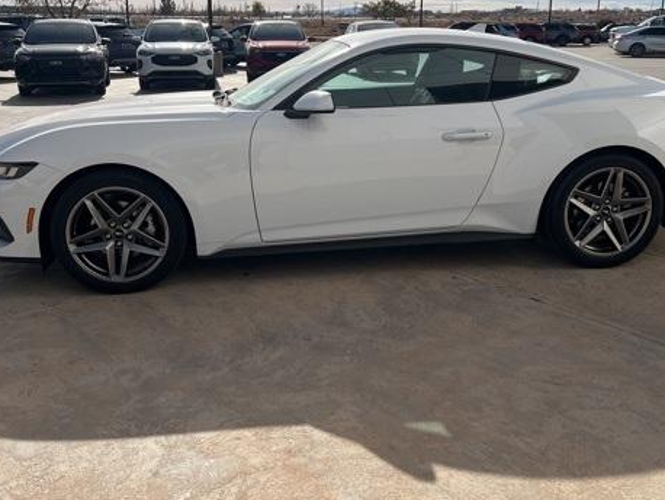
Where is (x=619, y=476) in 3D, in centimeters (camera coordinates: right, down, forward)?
(101, 80, 255)

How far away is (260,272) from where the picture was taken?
448cm

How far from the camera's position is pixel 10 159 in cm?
389

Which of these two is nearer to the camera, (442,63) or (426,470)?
(426,470)

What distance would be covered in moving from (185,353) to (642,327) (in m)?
2.34

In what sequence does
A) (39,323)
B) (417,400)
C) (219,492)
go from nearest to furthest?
(219,492) < (417,400) < (39,323)

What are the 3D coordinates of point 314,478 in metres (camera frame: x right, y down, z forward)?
(-0.06, 0.80, 2.53)

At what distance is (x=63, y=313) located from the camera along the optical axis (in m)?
3.89

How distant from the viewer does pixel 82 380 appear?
126 inches

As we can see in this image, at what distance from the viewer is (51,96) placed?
15.1 meters

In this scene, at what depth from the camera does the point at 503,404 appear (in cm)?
300

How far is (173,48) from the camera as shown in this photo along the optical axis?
15427 mm

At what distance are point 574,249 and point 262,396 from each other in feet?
7.78

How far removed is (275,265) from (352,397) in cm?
170

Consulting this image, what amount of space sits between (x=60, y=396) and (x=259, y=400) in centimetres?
86

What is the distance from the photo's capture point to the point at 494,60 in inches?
169

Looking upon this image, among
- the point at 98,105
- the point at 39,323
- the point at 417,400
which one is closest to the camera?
the point at 417,400

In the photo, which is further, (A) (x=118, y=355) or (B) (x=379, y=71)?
(B) (x=379, y=71)

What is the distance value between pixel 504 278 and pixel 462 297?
1.41ft

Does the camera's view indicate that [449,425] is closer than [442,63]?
Yes

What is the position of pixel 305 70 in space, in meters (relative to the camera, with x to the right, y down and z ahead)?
(-0.16, -1.06, 4.16)

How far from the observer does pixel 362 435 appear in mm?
2780

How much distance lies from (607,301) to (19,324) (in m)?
3.22
